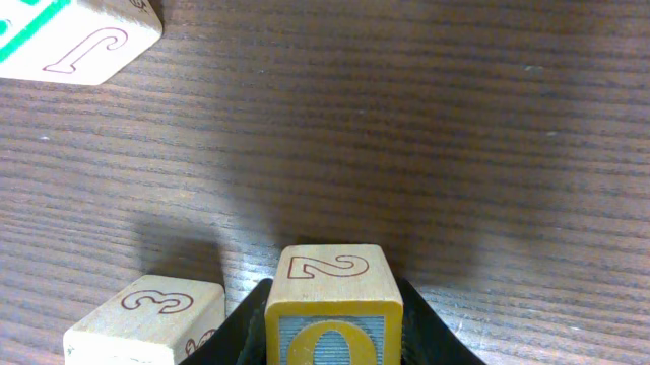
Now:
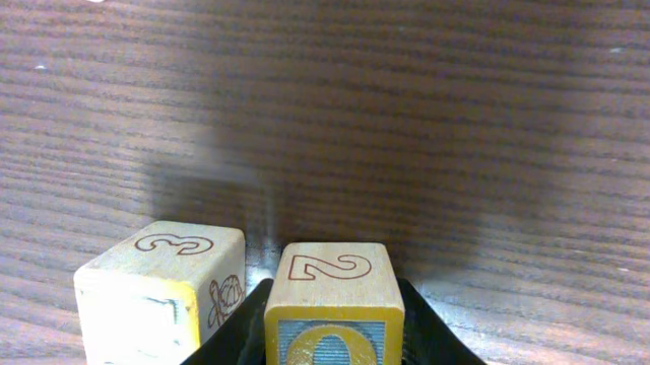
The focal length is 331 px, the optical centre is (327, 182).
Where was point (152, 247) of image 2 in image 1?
[137, 306]
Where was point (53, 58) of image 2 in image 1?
[56, 130]
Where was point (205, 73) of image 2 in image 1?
[189, 146]
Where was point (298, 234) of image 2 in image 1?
hidden
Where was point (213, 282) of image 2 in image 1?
[190, 340]
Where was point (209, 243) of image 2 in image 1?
[189, 301]
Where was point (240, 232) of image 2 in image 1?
[219, 287]
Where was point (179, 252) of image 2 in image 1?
[160, 311]
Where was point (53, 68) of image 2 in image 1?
[55, 139]
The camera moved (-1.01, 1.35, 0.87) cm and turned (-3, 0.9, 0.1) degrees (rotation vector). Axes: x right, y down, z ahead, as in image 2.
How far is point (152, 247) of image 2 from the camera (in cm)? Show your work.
Same point in image 1: (137, 306)
Lens distortion: small
With the camera's turn undone = (137, 306) rotated by (3, -0.9, -0.1) degrees = (134, 288)
Shift in y = 288 - 247 = 41 px
Pixels from centre = 288 - 182 = 106 px
Depth = (focal length * move down - pixels from centre * move ahead) / shift = (331 * 1.35 - 106 * 0.87) / 41 = (446.85 - 92.22) / 41 = 354.63 / 41 = 8.6 cm
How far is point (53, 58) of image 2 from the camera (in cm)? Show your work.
Same point in image 1: (56, 130)
Lens distortion: small
With the camera's turn undone = (56, 130) rotated by (3, -0.9, -0.1) degrees = (44, 112)
Shift in y = 112 - 58 = 54 px
Pixels from centre = 112 - 182 = -70 px
Depth = (focal length * move down - pixels from centre * move ahead) / shift = (331 * 1.35 - (-70) * 0.87) / 54 = (446.85 - (-60.9)) / 54 = 507.75 / 54 = 9.4 cm
